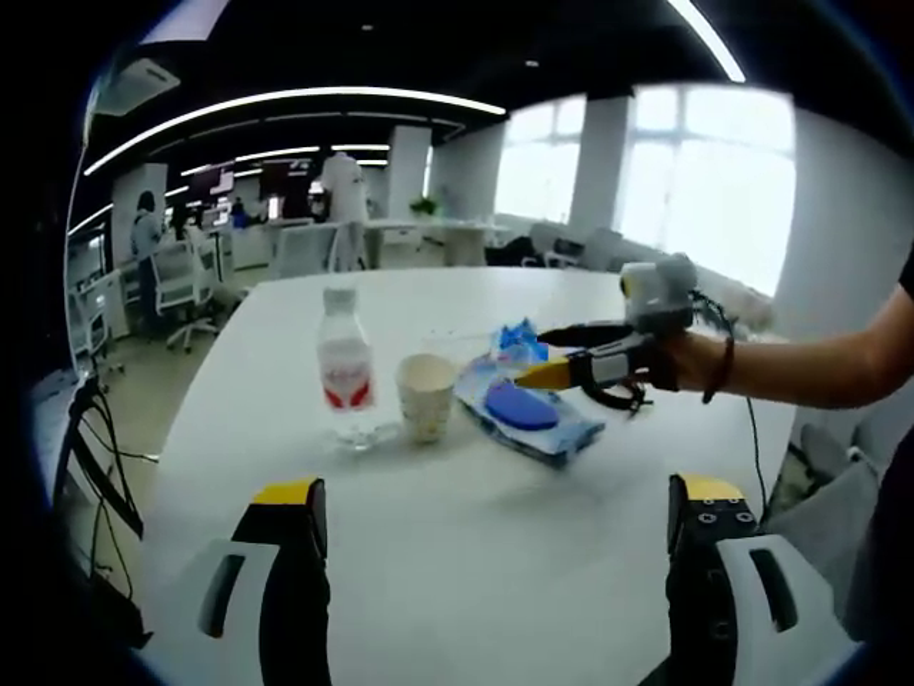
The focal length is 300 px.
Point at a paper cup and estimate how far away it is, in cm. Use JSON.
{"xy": [427, 398], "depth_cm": 29.1}
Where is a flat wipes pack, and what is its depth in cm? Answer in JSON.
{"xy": [526, 412], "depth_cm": 38.2}
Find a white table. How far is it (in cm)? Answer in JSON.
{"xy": [471, 572], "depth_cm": 20.0}
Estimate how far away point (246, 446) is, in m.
0.263
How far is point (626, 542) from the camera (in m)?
0.228
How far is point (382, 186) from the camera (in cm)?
514.5
